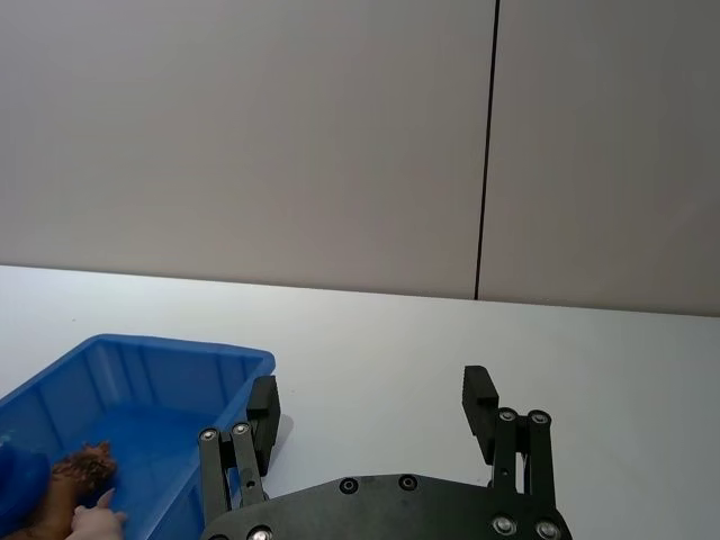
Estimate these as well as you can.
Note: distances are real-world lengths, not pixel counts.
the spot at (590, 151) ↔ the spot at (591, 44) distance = 10.7 cm
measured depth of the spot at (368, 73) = 50.9 cm
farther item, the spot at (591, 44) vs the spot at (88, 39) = The spot at (88, 39)
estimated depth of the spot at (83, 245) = 71.4 cm
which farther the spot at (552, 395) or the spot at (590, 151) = The spot at (590, 151)
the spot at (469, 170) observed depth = 52.5 cm
